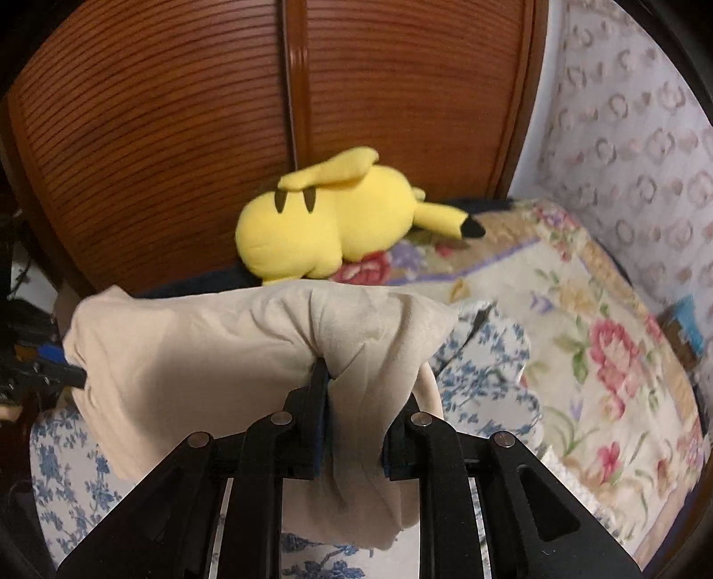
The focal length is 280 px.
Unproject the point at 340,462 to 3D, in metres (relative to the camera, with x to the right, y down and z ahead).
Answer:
(-0.003, 0.055, 0.079)

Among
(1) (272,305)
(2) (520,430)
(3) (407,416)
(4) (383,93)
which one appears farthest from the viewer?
(4) (383,93)

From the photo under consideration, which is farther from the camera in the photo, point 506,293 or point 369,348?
point 506,293

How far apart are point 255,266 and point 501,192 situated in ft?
2.999

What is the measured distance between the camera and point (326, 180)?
501 millimetres

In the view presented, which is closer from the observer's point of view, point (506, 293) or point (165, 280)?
point (506, 293)

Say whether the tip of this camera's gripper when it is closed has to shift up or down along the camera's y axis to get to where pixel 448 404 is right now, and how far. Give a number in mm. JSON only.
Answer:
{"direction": "down", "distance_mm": 135}

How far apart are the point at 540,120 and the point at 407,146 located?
4.605 ft

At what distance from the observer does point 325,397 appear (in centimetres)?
8.9

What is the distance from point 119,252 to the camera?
532mm

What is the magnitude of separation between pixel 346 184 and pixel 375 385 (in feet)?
1.587

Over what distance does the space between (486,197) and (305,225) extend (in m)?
0.748

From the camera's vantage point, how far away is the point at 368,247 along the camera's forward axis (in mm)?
523

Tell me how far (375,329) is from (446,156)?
77.1 cm

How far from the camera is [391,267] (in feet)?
1.801

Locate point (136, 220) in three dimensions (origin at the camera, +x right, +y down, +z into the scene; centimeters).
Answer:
(-51.9, -18.4, 50.7)

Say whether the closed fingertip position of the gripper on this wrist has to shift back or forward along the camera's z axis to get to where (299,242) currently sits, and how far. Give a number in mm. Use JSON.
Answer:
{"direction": "forward", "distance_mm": 358}

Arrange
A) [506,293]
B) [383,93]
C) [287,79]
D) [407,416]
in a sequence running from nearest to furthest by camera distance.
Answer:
[407,416] → [287,79] → [383,93] → [506,293]

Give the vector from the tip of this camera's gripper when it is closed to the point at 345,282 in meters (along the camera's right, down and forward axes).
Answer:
(-0.008, -0.063, 0.415)

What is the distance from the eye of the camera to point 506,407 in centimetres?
35.2

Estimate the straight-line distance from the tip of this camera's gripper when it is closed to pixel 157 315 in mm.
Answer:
126

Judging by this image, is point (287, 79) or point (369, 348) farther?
point (287, 79)

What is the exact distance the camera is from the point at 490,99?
0.573 meters

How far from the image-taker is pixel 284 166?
0.593 metres

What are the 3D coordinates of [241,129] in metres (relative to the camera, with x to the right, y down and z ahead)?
(-0.231, -0.358, 0.484)

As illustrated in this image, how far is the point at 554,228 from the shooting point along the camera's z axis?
28.67 inches

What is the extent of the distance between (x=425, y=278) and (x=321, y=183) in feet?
0.921
